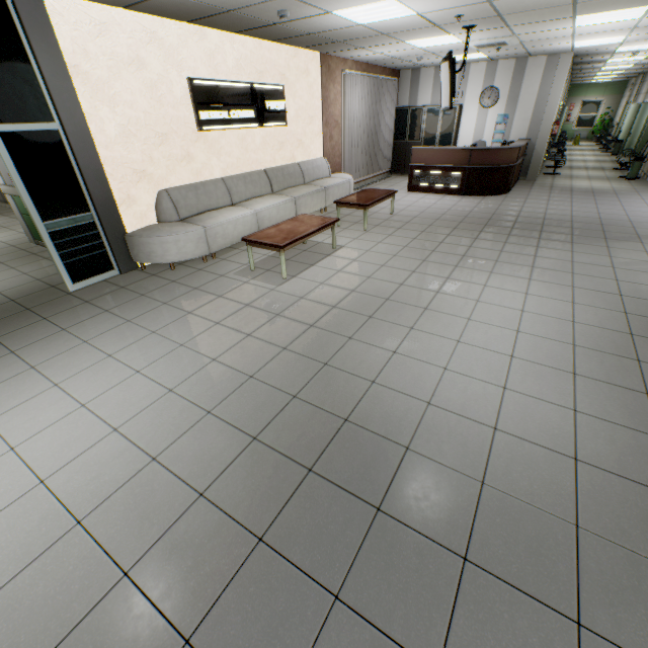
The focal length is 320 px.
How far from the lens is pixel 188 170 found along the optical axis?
567 cm

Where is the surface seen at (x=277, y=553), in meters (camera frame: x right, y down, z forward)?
(-0.25, 1.26, 1.78)

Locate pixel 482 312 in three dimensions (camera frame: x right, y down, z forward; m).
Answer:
(1.88, -0.14, 3.83)

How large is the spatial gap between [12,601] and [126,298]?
3512 millimetres

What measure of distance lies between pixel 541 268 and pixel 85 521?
5841 mm

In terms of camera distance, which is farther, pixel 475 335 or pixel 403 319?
pixel 403 319

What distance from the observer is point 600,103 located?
844 inches

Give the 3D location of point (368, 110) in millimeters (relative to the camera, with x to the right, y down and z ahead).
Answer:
(1356, -6563, 9977)

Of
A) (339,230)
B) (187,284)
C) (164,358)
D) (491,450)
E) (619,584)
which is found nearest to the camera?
(619,584)

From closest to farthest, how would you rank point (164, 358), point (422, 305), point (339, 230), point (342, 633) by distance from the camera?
point (342, 633) → point (164, 358) → point (422, 305) → point (339, 230)

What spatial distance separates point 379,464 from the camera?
221cm

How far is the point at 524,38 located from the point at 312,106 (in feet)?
15.8

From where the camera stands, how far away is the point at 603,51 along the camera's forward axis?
8945 millimetres

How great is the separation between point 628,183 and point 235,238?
11.9 m

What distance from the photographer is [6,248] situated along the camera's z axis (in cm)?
648

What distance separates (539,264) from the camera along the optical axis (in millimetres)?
4949

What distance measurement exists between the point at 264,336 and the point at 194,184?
3.71 meters

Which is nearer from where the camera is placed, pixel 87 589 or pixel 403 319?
pixel 87 589

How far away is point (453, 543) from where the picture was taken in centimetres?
179

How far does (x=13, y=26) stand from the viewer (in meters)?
3.57

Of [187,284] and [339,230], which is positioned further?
[339,230]

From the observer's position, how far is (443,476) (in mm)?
2121

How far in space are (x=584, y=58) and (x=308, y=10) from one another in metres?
10.7
